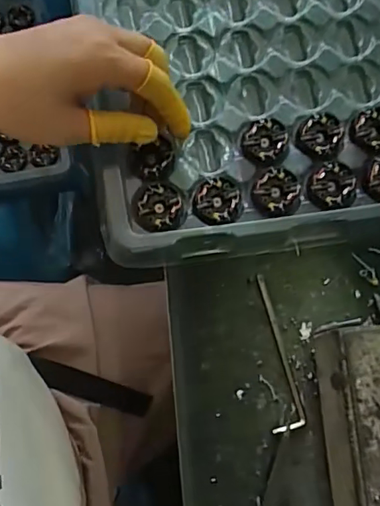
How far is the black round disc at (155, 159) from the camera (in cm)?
33.4
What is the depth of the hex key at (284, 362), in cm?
32.4
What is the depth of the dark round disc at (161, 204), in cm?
32.9
